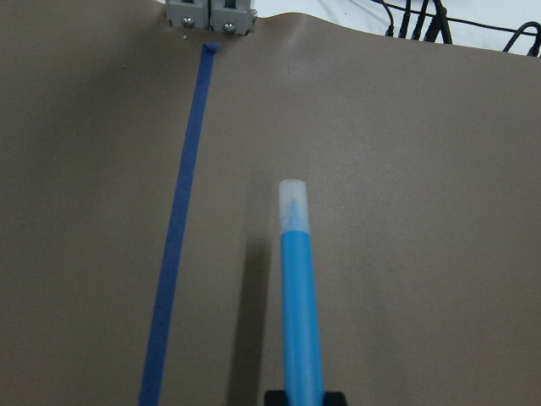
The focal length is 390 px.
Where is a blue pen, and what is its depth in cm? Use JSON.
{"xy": [303, 374], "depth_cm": 14.8}
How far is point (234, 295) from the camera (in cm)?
22.6
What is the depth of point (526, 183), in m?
0.292
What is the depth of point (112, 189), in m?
0.248
